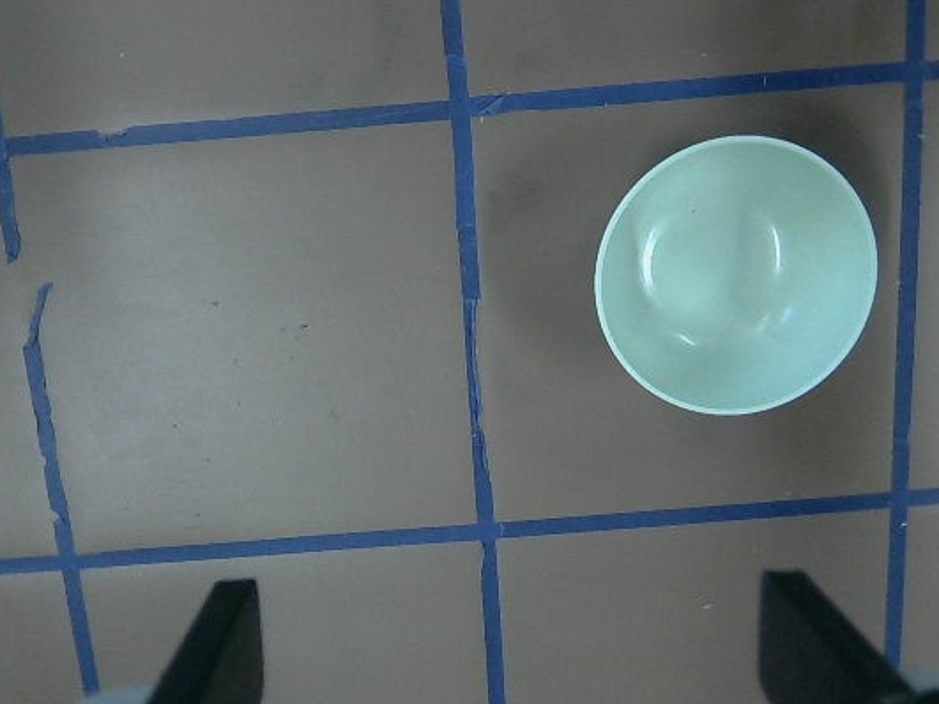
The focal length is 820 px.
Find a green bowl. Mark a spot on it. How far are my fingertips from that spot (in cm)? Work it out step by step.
Where the fingertips would meet: at (504, 593), depth ≈ 16.0 cm
Green bowl: at (736, 275), depth ≈ 44.1 cm
Forward = object depth − fingertip depth = 44.1 − 16.0 = 28.1 cm
Right of the fingertips ≈ 14.5 cm
Down from the fingertips ≈ -7.0 cm
Straight-line distance = √(forward² + right² + down²) = √(28.1² + 14.5² + (-7.0)²) = 32.4 cm
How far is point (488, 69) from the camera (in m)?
0.428
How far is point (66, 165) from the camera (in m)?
0.438
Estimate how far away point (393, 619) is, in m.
0.490
